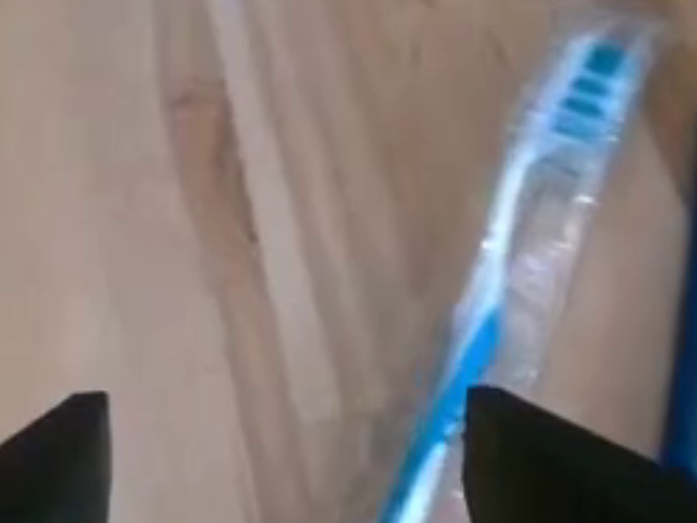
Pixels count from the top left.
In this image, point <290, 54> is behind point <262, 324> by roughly 0.03m.
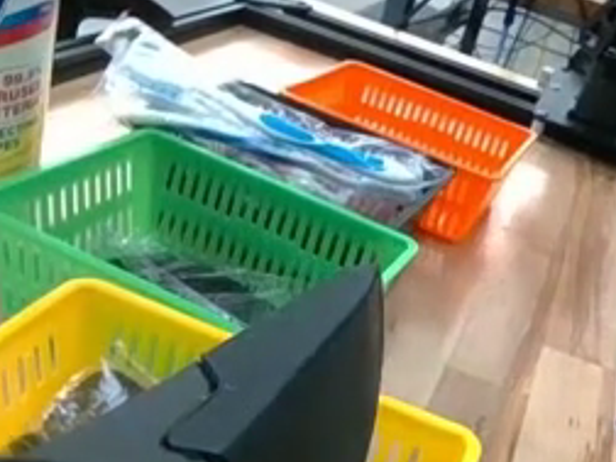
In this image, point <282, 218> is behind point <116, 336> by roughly 0.10m.
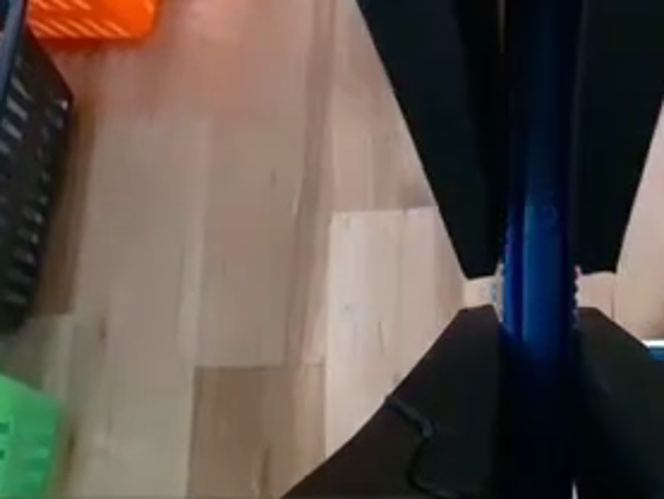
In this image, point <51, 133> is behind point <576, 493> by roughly 0.19m.
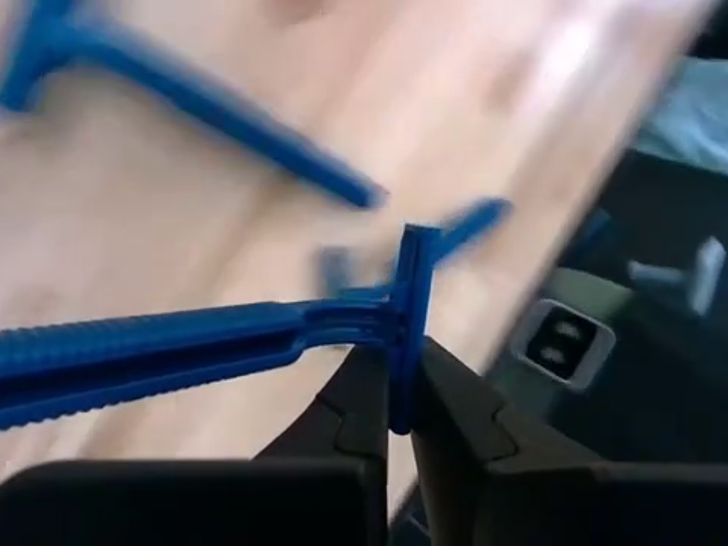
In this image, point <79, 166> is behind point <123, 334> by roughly 0.04m.
